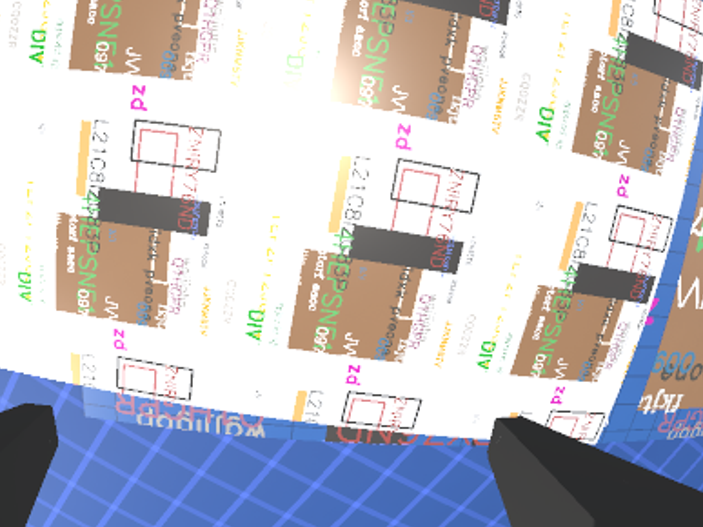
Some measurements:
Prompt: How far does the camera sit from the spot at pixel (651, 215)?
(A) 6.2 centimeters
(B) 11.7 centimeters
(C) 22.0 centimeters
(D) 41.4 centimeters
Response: (C)

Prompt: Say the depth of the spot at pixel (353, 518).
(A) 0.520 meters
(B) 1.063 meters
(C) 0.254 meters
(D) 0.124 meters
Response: (C)

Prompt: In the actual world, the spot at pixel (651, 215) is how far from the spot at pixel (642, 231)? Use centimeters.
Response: 0.8 centimeters.

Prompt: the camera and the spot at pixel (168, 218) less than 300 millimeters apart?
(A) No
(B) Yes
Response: (B)

